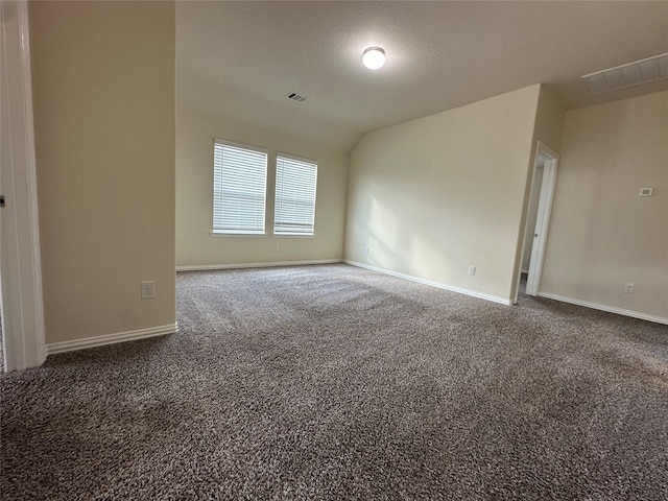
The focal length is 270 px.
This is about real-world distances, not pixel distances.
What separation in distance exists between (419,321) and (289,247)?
3.29 meters

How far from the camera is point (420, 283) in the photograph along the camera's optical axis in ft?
14.9

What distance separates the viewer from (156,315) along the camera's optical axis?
2.11 meters

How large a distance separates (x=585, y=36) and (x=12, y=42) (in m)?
3.95

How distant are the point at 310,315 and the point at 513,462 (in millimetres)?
1858

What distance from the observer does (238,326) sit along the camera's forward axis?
237cm

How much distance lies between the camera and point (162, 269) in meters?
2.08

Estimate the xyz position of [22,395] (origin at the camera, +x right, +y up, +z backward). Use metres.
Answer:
(-1.55, -0.72, -1.37)

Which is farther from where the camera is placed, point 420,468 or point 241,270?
point 241,270

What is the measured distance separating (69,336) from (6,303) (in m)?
0.40

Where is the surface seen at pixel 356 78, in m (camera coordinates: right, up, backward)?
(0.27, 2.04, -3.27)

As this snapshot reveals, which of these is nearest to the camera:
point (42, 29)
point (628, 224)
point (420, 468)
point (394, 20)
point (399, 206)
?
point (420, 468)

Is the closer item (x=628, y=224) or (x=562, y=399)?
(x=562, y=399)

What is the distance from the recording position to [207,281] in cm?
376

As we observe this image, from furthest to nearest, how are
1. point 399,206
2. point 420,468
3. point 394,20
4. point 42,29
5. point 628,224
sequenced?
1. point 399,206
2. point 628,224
3. point 394,20
4. point 42,29
5. point 420,468

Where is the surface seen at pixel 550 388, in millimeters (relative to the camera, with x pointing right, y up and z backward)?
(1361, -869, -1728)

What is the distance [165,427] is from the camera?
1.23 m

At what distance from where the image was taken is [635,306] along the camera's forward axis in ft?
11.1

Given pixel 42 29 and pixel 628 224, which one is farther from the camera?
pixel 628 224

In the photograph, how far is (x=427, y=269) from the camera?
14.7 feet

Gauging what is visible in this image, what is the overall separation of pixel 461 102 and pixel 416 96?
26.5 inches

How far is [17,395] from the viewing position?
1366 millimetres

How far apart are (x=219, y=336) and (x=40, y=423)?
1.03 m
